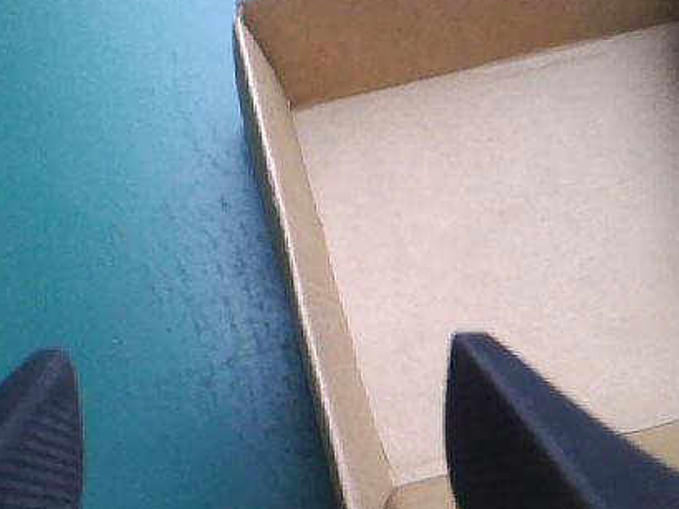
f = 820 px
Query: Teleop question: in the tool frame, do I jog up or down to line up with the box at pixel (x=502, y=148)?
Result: You'd move down.
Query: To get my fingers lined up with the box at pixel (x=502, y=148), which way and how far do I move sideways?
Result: Estimate: 12.3cm right.
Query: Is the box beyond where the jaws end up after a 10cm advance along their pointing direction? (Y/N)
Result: Y
